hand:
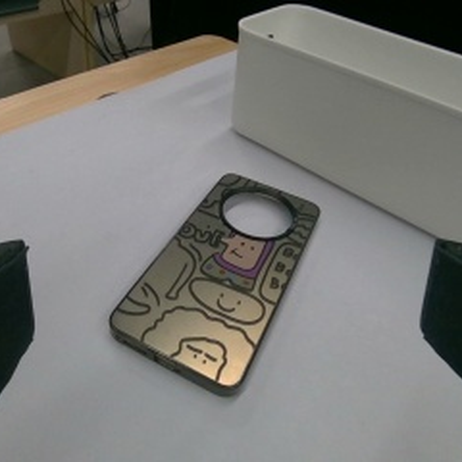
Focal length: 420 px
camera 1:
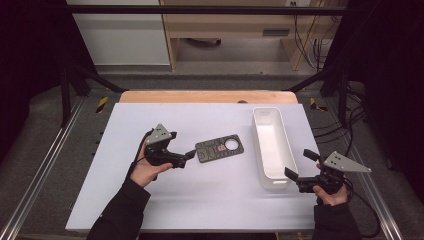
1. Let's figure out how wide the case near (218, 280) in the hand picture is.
I'd put it at 76 millimeters.
